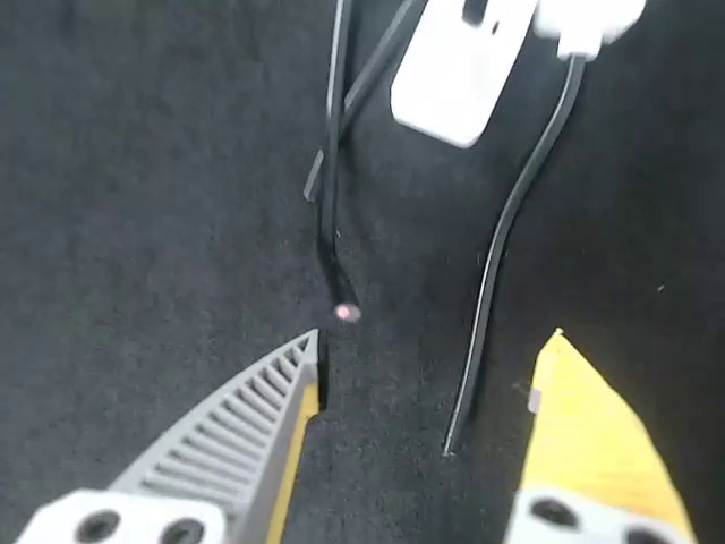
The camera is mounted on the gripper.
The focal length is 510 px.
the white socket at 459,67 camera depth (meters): 0.16
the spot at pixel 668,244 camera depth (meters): 0.16
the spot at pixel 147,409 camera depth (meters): 0.18
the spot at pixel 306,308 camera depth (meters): 0.17
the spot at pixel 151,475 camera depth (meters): 0.08
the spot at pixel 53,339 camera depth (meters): 0.18
